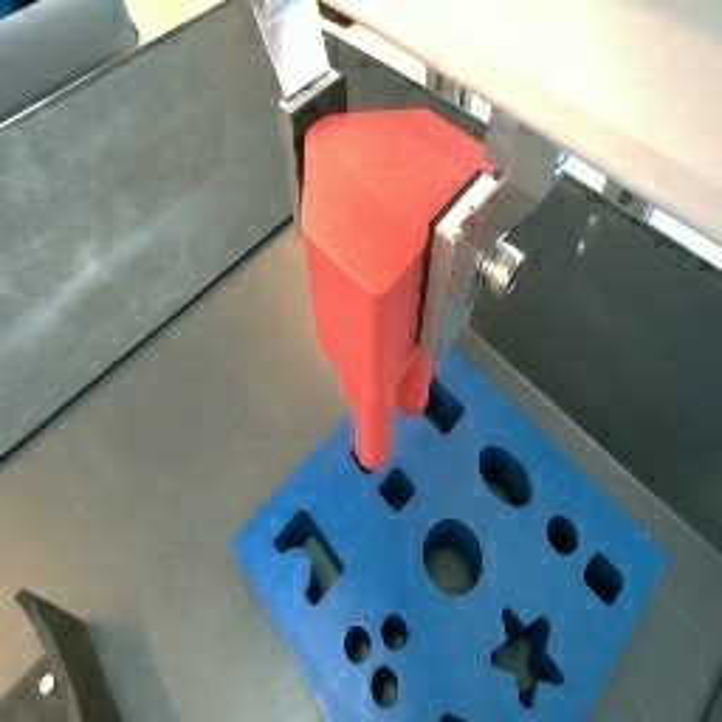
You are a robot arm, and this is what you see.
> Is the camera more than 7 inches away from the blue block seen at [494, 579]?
yes
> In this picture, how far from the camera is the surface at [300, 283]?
approx. 20.5 inches
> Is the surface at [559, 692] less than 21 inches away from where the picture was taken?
yes
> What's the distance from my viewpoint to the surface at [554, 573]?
approx. 12.3 inches
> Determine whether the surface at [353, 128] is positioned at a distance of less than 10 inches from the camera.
yes
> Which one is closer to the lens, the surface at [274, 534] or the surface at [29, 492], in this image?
the surface at [274, 534]
